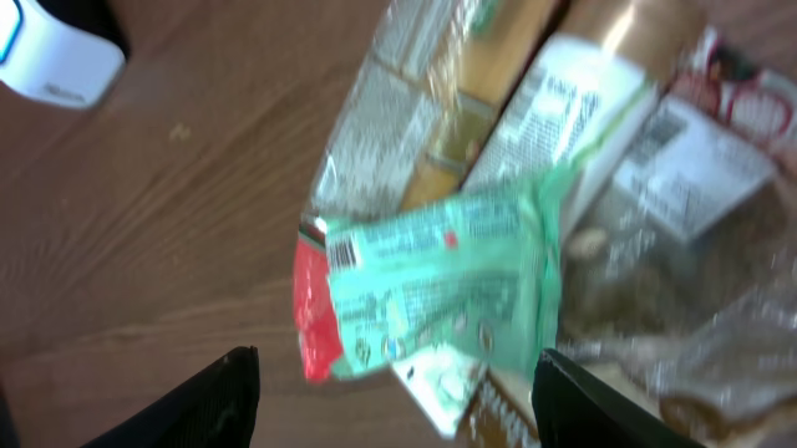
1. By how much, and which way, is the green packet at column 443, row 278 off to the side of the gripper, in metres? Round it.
0.02 m right.
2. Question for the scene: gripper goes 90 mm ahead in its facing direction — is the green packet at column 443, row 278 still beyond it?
No.
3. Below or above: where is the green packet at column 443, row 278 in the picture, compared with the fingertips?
Above.
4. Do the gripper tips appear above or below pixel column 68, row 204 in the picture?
Below.
